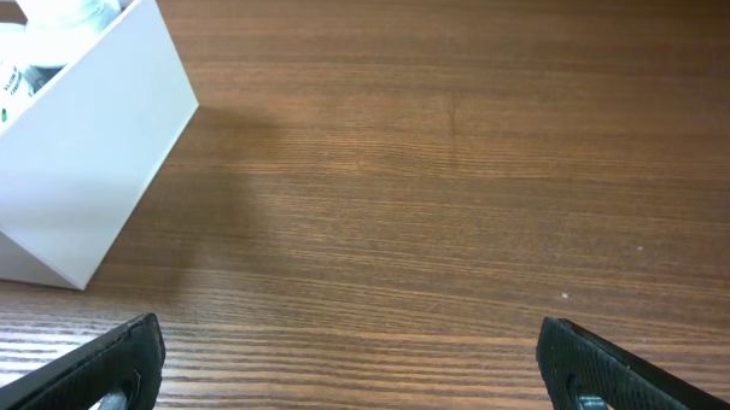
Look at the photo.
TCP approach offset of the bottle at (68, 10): 184 mm
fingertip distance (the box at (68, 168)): 213 mm
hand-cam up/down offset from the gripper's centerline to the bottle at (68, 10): Up 74 mm
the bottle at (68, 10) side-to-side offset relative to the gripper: Left 177 mm
